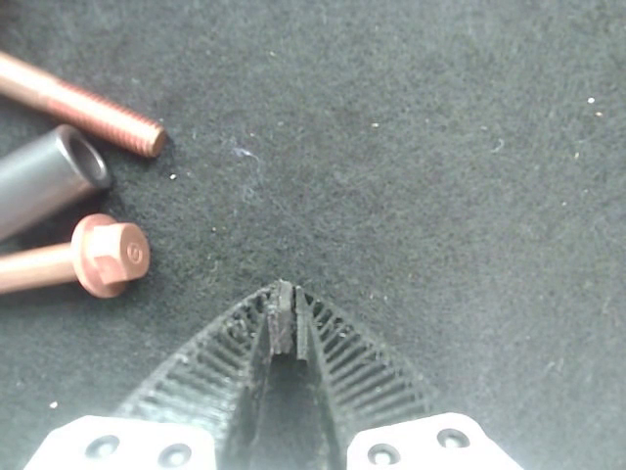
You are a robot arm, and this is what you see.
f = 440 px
which farther the sleeve at <53, 176> vs the spot at pixel <117, 395> ... The spot at pixel <117, 395>.
true distance the spot at pixel <538, 309> to the sleeve at <53, 176> ... 147 mm.
the spot at pixel <584, 211> distance to camera ... 138 mm.
Euclidean distance the spot at pixel <559, 313> to the spot at pixel <117, 395> ... 142 mm.
viewer distance to the spot at pixel <420, 238> ... 141 mm.
farther from lens, the spot at pixel <385, 402> or the spot at pixel <538, 309> ... The spot at pixel <538, 309>.
